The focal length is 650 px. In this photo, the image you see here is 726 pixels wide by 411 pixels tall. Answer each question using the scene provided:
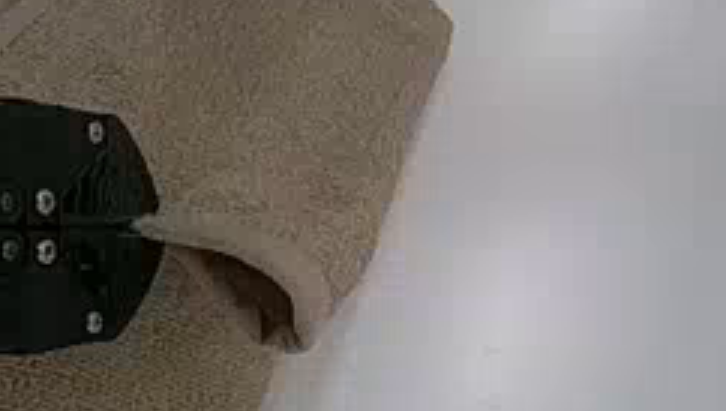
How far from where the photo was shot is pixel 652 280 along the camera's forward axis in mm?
412

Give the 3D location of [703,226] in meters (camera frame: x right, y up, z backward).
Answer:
(0.249, -0.015, -0.468)

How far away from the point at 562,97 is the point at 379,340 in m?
0.223

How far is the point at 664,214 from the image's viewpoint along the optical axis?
444 mm

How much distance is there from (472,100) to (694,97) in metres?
0.257

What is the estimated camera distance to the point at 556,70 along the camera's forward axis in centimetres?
42.7

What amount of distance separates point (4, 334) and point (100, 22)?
0.145m

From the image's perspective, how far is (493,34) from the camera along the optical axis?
0.403 m

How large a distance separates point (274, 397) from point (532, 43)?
0.939 feet

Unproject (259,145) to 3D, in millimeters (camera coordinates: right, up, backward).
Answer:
(-44, 25, -278)

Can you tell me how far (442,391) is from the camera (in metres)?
0.297

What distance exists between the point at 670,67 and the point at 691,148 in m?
0.071

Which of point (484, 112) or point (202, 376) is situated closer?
point (202, 376)

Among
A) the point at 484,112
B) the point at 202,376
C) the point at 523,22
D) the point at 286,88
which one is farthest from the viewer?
the point at 523,22

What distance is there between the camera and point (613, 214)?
0.412m

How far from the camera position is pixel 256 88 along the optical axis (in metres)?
0.288

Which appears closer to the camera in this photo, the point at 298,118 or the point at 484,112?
the point at 298,118

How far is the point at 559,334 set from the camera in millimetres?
351

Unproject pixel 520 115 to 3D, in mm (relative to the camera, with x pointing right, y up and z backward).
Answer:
(95, 54, -393)

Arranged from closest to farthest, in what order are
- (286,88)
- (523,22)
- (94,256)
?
(94,256) → (286,88) → (523,22)

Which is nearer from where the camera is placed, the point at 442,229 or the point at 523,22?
the point at 442,229

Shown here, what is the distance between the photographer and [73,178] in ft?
0.569

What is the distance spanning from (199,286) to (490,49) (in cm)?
24.3
